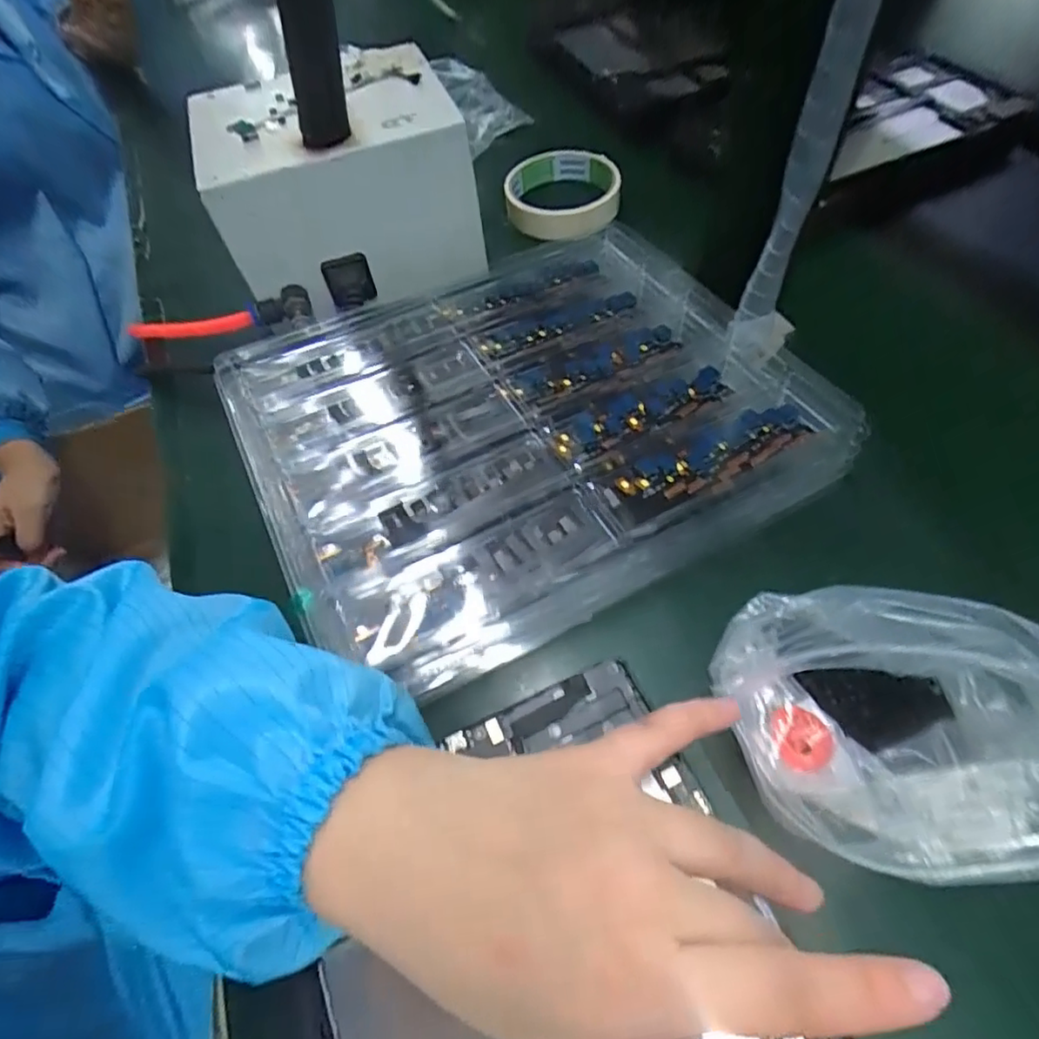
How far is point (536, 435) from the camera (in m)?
0.314
